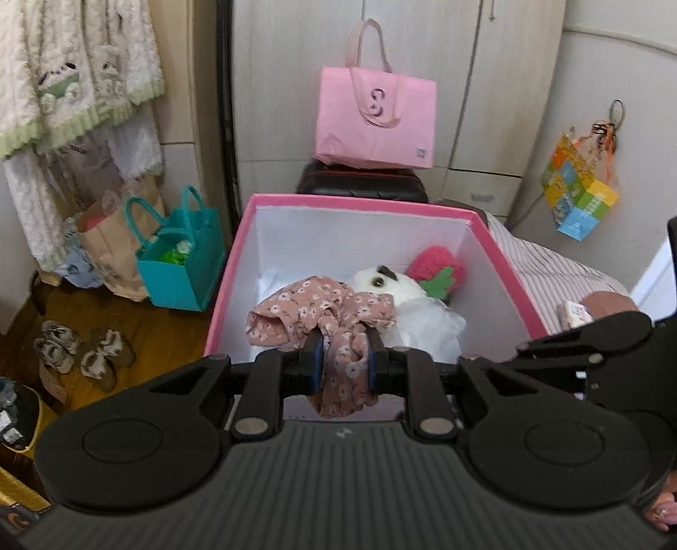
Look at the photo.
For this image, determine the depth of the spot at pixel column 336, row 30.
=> I'd estimate 68.4 cm.
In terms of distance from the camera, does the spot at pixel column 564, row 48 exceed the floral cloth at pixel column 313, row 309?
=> Yes
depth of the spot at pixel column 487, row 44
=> Close to 71.9 cm.
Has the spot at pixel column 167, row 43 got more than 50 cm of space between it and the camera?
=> Yes
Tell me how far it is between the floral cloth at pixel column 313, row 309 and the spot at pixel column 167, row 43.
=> Approximately 103.1 cm.
